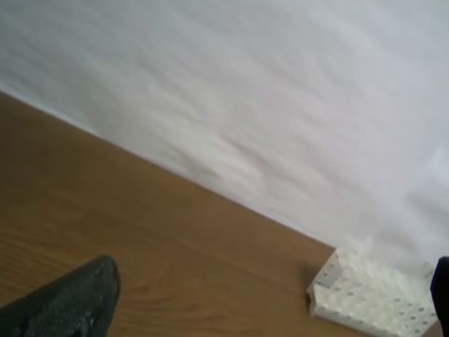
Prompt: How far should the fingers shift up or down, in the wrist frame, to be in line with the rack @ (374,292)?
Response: In the wrist view, the vertical jog that puts the tool tip in line with the rack @ (374,292) is 0.29 m down.

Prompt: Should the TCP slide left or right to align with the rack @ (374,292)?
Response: In the photo, the rack @ (374,292) is found to the right of the gripper.

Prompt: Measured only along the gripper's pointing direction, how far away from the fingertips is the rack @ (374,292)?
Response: Along the gripper's pointing direction, the rack @ (374,292) lies ahead of the fingertips by 0.25 m.

